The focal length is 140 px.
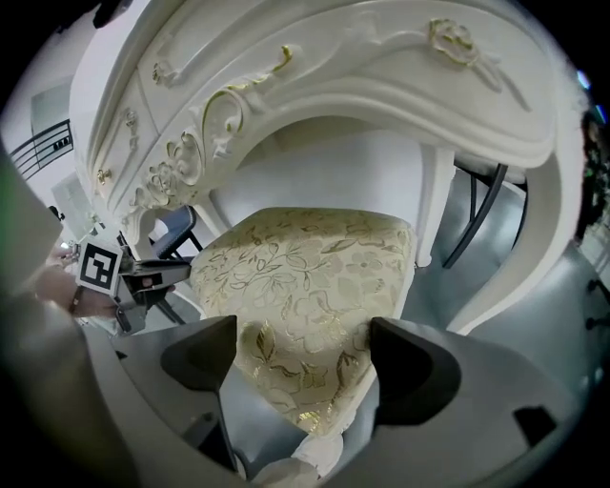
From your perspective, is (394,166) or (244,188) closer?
(394,166)

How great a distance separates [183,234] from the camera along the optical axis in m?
0.553

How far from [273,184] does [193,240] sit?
464 mm

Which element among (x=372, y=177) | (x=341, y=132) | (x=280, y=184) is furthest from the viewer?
(x=280, y=184)

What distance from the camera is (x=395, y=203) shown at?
47.9 cm

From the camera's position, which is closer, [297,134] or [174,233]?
[297,134]

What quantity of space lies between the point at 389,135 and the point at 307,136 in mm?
251

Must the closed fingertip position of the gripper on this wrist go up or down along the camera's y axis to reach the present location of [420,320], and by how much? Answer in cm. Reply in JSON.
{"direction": "down", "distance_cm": 26.8}

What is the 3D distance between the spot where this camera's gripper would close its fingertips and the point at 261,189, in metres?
0.560

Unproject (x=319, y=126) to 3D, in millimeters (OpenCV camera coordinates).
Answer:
(52, -358, 350)

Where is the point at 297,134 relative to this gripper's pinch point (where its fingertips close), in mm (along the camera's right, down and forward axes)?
(-7, -404, 276)

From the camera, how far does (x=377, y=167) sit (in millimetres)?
407

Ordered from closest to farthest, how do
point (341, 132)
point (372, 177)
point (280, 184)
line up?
point (341, 132), point (372, 177), point (280, 184)

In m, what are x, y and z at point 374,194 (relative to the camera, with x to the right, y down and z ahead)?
(0.264, -0.192, 0.479)

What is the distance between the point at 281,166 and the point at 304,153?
0.311 ft

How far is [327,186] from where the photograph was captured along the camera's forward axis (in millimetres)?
499

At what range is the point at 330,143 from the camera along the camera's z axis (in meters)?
0.387

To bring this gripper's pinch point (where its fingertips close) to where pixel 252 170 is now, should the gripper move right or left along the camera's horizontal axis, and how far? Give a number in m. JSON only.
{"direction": "left", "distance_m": 0.187}

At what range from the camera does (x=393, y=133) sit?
0.319 metres

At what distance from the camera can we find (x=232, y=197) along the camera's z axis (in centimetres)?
60.8

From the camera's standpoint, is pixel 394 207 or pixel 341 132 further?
pixel 394 207

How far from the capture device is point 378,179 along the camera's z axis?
17.17 inches

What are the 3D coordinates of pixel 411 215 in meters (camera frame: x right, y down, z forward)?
(0.441, -0.126, 0.494)

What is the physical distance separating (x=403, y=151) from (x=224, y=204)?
766 millimetres

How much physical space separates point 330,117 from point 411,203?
415 millimetres

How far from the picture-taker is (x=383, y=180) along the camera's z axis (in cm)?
43.4

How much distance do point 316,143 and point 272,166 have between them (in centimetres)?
18.0
